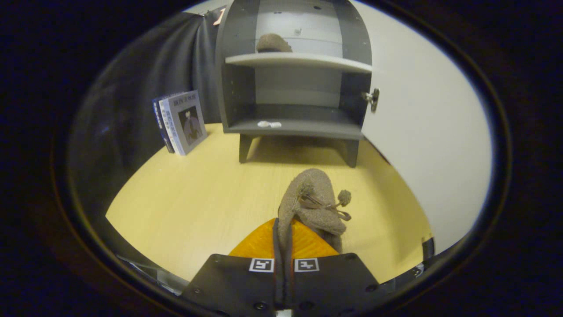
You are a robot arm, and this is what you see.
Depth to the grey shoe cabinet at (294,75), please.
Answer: 17.6 inches, roughly.
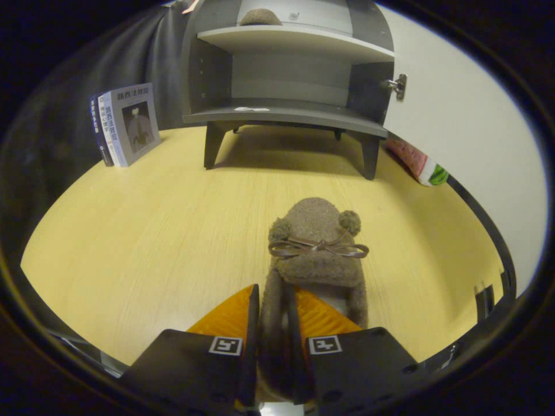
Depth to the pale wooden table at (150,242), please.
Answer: 7.6 inches, roughly.
